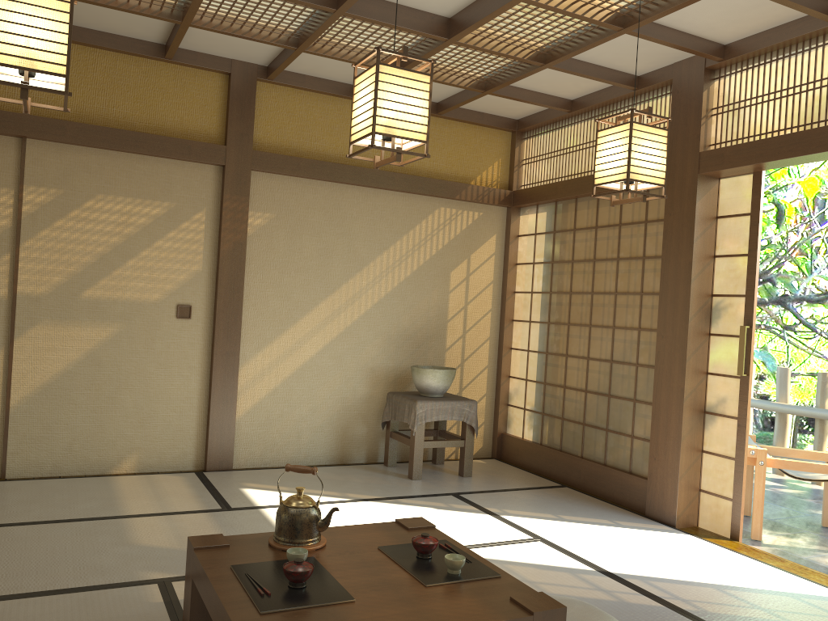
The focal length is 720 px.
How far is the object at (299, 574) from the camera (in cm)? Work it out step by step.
Opposite edges: (283, 569), (313, 569)
Real size ≈ 9.8 cm
Apparent size = 313 - 283 = 30 px
Depth = focal length × real size / apparent size = 720 × 9.8 / 30 = 235.2 cm
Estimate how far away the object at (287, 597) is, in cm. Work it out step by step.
Opposite edges: (231, 565), (354, 600)
Real size ≈ 41.7 cm
Apparent size = √((354 - 231)² + (600 - 565)²) = 128 px
Depth = focal length × real size / apparent size = 720 × 41.7 / 128 = 234.6 cm
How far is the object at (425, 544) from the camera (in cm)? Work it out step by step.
Opposite edges: (411, 542), (438, 542)
Real size ≈ 10.0 cm
Apparent size = 438 - 411 = 27 px
Depth = focal length × real size / apparent size = 720 × 10.0 / 27 = 266.7 cm
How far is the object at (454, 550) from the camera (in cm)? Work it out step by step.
Opposite edges: (441, 542), (470, 562)
Real size ≈ 13.6 cm
Apparent size = √((470 - 441)² + (562 - 542)²) = 35 px
Depth = focal length × real size / apparent size = 720 × 13.6 / 35 = 279.8 cm
